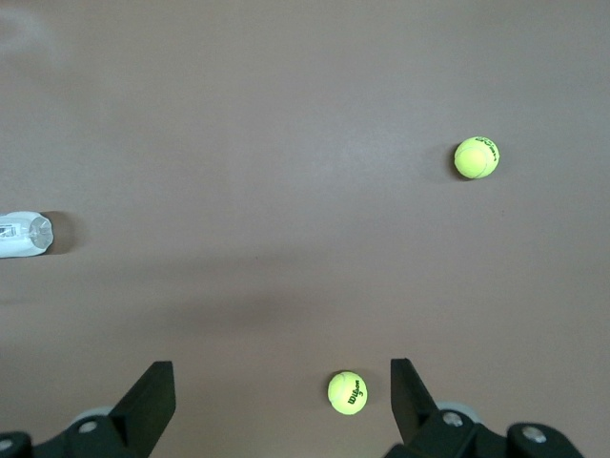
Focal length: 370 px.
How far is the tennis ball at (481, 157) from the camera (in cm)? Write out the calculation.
Physical span ≈ 6.4 cm
Edge pixels: (455, 157), (498, 157)
Span in the image = 498 - 455 = 43 px
Distance = focal length · physical span / span in the image = 370 · 6.4 / 43 = 55.1 cm
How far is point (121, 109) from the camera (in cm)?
62.8
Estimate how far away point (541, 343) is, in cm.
65.9
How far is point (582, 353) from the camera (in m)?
0.660
